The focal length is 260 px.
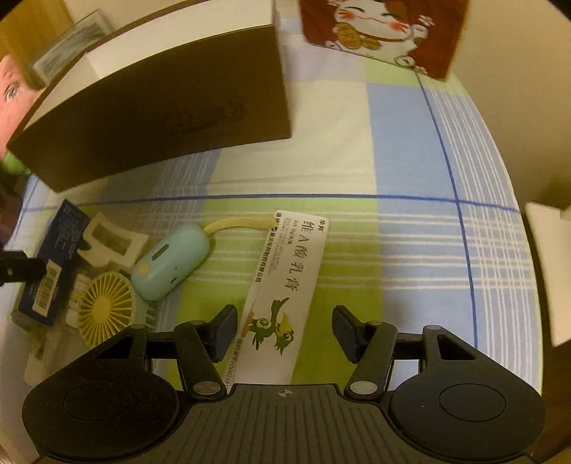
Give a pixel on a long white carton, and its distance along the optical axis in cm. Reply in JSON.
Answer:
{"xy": [286, 289], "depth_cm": 18.7}

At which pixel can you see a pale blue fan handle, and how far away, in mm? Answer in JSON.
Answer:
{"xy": [170, 262], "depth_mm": 176}

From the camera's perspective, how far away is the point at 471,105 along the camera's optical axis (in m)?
0.24

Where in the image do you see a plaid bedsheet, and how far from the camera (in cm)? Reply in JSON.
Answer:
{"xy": [410, 150], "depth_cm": 22.3}

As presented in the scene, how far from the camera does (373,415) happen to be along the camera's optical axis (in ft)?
0.15

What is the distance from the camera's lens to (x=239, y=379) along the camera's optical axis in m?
0.16

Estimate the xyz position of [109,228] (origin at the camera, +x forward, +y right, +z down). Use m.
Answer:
(0.201, -0.156, -0.016)

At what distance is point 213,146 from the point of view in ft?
0.81

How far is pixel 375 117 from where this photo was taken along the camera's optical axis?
0.803 feet

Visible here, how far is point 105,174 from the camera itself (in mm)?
261

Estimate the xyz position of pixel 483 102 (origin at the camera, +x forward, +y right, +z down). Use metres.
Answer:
(0.469, 0.511, -0.371)

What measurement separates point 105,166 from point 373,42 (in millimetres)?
379

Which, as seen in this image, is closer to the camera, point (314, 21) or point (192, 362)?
point (192, 362)

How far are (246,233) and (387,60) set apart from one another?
0.31 m

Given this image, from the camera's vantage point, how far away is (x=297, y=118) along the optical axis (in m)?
0.26

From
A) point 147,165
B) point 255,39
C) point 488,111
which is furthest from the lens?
point 488,111

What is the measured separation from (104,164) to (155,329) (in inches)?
7.84

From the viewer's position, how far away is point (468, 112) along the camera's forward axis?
23.9cm

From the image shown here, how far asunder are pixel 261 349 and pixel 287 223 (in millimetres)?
97

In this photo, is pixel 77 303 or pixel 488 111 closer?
pixel 77 303
